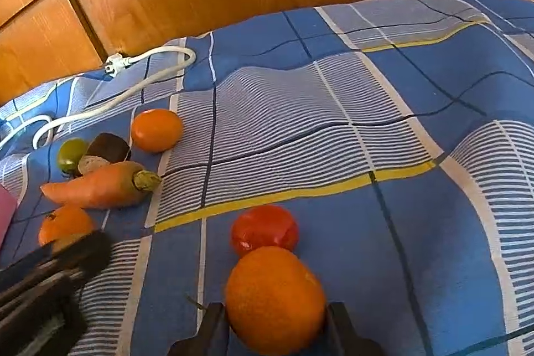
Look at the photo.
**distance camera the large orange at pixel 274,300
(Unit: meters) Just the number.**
0.109

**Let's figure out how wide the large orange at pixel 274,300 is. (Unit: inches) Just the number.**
1.5

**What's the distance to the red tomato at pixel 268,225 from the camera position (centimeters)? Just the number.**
14.8

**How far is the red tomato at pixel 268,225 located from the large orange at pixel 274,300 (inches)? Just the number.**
1.8

